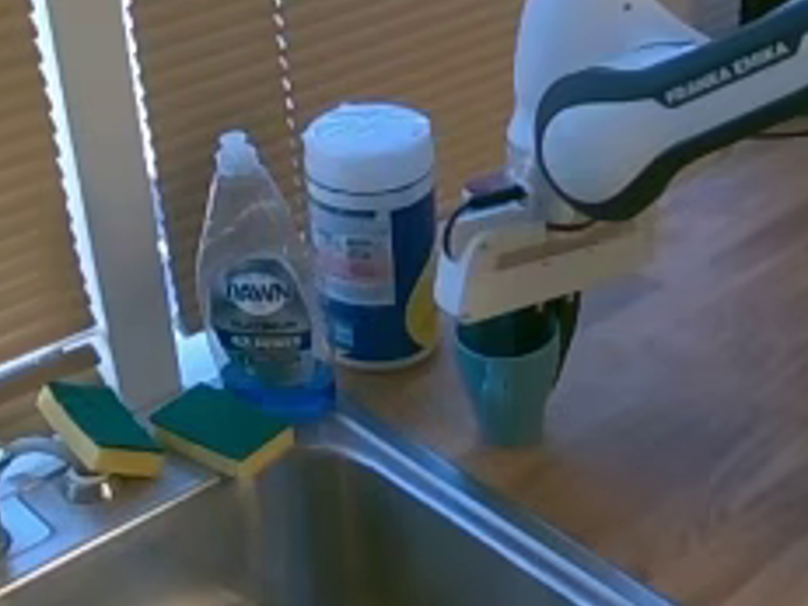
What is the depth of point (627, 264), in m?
1.119
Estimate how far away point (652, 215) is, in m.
1.105
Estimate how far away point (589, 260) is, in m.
1.089
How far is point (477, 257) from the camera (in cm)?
101.3
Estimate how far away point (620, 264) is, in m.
1.114
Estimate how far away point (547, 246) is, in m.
1.057
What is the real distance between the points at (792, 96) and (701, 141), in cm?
6.3
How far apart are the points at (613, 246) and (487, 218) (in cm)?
12.8
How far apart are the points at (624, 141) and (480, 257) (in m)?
0.189
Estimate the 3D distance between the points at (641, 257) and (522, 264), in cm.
12.6
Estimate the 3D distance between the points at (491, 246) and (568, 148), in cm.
15.6
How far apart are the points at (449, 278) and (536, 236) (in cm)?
7.3
